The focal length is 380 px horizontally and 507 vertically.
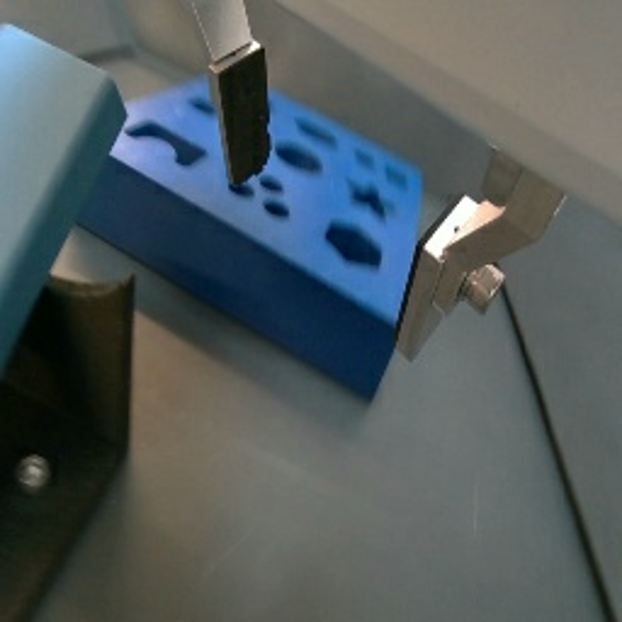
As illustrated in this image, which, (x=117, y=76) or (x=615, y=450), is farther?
(x=117, y=76)

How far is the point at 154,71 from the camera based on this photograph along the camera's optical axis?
48.4 centimetres

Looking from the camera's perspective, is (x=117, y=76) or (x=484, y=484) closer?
(x=484, y=484)

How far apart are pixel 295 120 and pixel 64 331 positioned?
0.936 feet

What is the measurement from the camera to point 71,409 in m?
0.17

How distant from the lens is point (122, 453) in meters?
0.17

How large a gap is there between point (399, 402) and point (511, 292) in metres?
0.22

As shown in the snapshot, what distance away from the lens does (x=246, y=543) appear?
0.17 meters

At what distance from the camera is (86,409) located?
16.4 centimetres

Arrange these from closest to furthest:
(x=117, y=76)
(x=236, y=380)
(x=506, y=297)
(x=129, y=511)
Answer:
(x=129, y=511) < (x=236, y=380) < (x=506, y=297) < (x=117, y=76)

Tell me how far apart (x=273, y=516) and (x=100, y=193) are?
0.611ft

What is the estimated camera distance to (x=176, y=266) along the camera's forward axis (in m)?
0.25

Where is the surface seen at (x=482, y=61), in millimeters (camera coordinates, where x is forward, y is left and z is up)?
(67, -32, 33)

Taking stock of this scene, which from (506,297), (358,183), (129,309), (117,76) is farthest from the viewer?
(117,76)

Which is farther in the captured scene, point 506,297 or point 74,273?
point 506,297

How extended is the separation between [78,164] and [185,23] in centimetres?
44.0

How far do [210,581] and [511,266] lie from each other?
0.40m

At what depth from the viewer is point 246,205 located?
243mm

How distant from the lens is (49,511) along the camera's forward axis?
0.14m

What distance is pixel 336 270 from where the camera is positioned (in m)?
0.23

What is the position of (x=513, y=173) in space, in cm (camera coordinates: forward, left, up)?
(8.7, -4.9, 2.4)

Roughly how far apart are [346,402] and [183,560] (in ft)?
0.39

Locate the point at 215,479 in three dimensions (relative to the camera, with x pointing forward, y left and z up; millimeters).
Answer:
(181, 42, -61)
